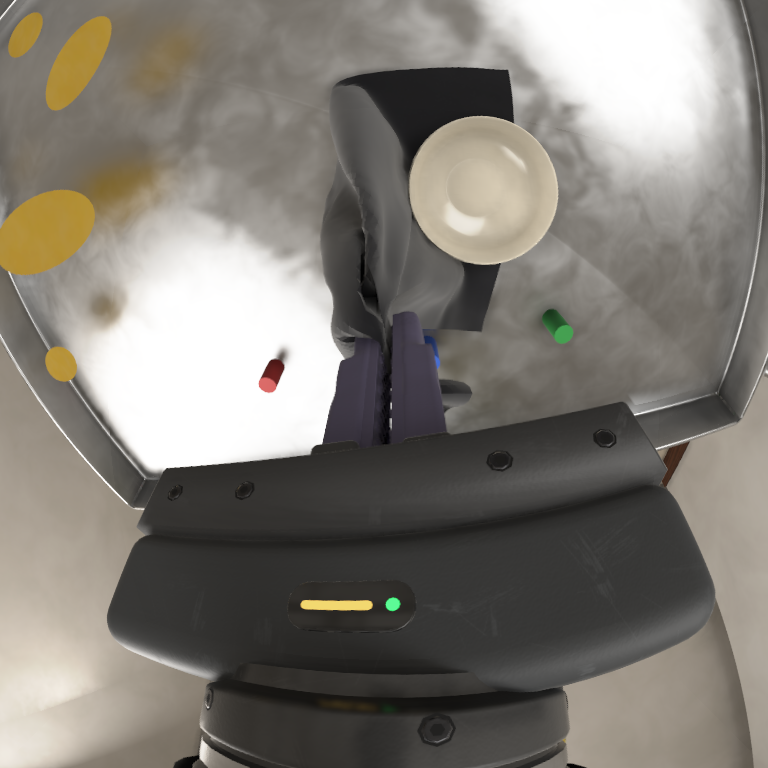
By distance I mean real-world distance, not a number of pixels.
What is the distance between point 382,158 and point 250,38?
0.848 feet

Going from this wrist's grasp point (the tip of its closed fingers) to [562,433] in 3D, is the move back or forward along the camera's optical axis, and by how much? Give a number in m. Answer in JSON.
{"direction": "back", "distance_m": 0.092}

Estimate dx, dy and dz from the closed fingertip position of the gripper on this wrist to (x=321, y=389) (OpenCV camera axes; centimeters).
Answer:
(-9.4, 2.9, 35.0)

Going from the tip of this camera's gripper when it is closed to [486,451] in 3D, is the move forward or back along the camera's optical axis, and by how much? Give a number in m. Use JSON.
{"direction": "back", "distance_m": 0.090}

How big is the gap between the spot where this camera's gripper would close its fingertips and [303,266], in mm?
284

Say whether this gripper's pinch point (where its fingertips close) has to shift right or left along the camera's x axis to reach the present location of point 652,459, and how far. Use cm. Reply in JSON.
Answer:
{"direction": "right", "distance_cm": 4.4}

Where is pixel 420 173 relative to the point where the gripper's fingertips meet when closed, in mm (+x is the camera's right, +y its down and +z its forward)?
(33, -186, 151)

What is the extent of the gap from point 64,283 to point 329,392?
0.49 meters

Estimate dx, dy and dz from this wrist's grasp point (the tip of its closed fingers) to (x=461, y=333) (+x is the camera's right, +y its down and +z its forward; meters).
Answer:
(0.096, -0.044, 0.289)

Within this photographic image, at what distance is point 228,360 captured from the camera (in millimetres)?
474

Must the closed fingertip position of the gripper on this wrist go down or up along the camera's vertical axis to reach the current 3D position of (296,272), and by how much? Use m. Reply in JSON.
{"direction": "up", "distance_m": 0.111}

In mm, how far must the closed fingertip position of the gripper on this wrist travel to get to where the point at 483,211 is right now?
269

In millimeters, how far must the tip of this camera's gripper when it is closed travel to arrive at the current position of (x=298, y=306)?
302

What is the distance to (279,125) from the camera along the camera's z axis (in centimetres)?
28.9

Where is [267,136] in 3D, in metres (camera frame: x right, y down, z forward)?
(-0.124, -0.264, 0.296)

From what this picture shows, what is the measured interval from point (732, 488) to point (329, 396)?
2.00 meters

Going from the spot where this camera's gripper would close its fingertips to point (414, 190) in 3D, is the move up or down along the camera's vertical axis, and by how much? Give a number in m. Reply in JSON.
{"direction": "up", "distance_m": 0.164}

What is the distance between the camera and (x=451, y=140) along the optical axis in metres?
0.28

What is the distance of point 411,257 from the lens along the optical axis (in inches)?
9.57

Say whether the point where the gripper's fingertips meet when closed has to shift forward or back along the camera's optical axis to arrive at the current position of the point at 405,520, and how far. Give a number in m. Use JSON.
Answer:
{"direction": "back", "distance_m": 0.098}
